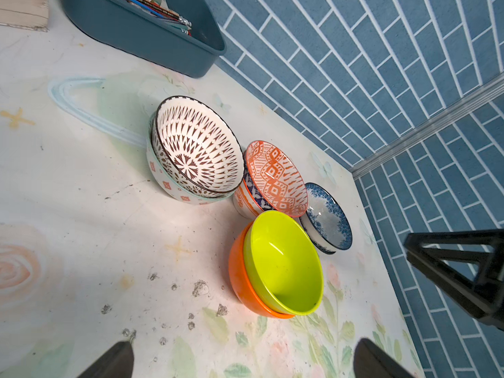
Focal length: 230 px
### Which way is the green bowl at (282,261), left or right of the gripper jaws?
right

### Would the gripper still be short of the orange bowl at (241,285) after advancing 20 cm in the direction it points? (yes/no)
no

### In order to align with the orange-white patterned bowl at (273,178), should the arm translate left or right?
right

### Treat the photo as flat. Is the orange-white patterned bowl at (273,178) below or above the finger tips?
above

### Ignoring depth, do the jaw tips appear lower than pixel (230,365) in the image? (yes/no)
no

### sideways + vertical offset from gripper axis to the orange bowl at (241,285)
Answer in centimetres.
0.1 cm to the left and 8.3 cm down

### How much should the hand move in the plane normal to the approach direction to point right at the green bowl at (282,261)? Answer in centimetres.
5.3 cm to the right and 10.0 cm down

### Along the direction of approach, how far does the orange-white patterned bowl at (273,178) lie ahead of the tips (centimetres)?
29.7 cm

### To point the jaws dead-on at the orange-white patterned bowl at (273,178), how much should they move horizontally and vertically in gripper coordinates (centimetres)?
5.1 cm to the right and 3.4 cm down

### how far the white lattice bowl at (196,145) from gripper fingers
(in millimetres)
252 mm

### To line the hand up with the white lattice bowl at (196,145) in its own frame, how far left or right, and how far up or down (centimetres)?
6.1 cm to the left and 2.6 cm up

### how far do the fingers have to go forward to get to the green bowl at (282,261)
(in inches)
7.1 in

